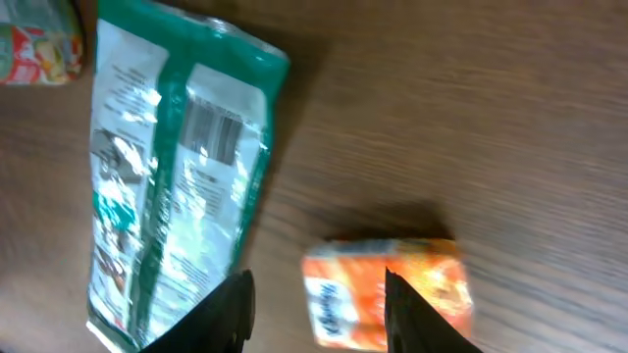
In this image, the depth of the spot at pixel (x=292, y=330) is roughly 21.0 centimeters.
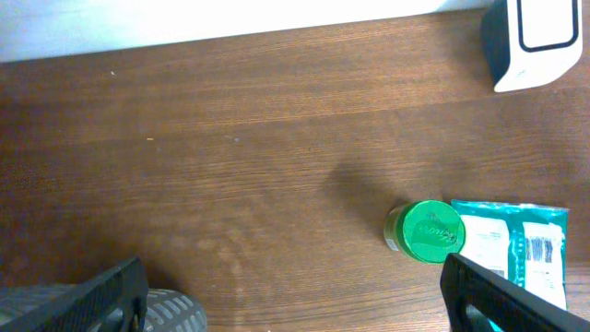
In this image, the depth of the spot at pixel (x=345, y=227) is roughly 39.9 centimeters.
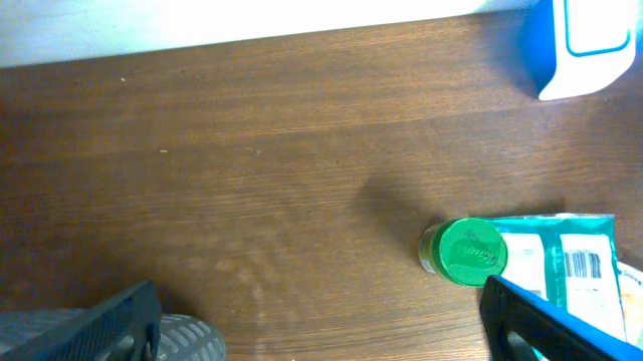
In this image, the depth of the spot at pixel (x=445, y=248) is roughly 31.3 centimeters.
